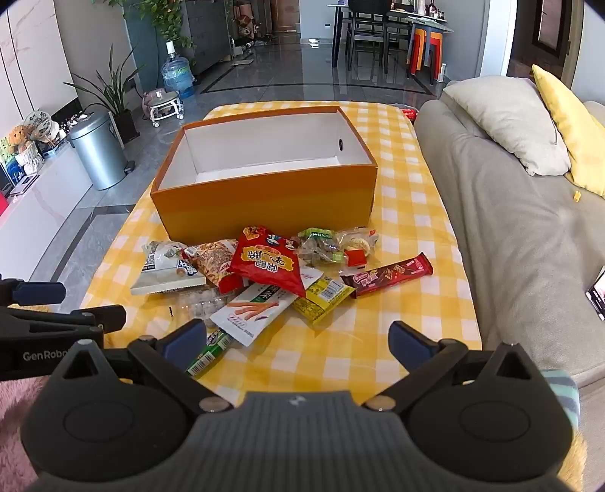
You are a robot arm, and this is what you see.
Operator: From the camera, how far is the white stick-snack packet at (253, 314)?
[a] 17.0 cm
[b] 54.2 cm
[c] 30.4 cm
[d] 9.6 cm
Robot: [c]
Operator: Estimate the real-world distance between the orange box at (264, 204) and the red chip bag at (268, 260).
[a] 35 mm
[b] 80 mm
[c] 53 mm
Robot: [b]
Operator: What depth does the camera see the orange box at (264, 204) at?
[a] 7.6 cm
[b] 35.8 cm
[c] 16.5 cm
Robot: [b]
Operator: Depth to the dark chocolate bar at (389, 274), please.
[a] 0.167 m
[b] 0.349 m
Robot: [b]
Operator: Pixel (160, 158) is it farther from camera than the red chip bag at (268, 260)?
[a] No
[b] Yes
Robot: [b]
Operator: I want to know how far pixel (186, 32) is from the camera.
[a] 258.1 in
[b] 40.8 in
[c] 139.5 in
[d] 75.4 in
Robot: [d]
